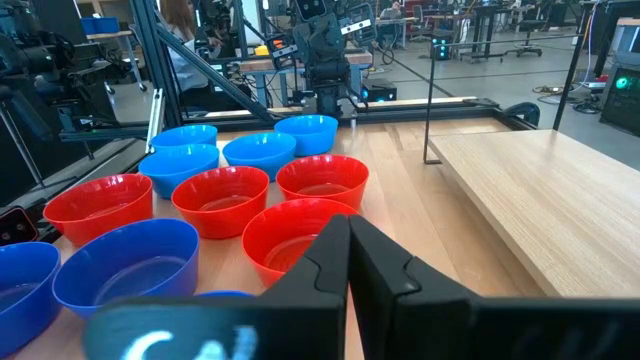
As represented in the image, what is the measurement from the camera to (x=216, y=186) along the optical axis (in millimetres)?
437

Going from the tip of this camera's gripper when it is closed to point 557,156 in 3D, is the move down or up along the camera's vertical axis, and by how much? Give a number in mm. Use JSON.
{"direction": "up", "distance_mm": 47}

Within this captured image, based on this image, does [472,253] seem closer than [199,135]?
Yes

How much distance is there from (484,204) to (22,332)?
1.343 feet

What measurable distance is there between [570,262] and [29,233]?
0.52 metres

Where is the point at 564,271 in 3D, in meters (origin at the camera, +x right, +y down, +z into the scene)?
(0.176, 0.066, 0.231)

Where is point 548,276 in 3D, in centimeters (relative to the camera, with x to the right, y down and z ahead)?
(16.2, 6.9, 22.8)

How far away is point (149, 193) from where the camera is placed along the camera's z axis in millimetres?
387

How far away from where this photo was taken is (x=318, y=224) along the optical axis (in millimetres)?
354

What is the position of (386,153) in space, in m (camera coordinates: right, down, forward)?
(0.111, -0.045, 0.546)

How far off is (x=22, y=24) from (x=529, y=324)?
84.8 cm

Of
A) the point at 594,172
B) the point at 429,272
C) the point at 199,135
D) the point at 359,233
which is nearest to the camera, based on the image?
the point at 429,272

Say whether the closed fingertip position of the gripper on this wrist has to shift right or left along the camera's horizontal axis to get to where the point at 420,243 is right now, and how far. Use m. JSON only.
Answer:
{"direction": "right", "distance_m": 0.094}

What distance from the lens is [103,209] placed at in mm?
420

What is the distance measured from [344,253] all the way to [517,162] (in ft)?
1.27

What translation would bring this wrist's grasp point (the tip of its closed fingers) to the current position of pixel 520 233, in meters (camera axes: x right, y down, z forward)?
(0.159, 0.027, 0.164)

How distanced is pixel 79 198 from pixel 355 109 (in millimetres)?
501

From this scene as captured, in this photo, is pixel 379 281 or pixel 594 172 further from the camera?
pixel 594 172

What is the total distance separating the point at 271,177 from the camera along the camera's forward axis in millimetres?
474

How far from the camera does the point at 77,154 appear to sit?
201.4 centimetres

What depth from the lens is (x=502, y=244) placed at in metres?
0.33

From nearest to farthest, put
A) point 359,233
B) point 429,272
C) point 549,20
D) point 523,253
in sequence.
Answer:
point 429,272, point 359,233, point 523,253, point 549,20

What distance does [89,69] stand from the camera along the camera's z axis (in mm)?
743

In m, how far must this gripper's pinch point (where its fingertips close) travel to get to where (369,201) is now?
0.31

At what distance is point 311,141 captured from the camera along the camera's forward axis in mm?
529

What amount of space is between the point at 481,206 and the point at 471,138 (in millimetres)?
175

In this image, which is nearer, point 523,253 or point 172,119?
point 523,253
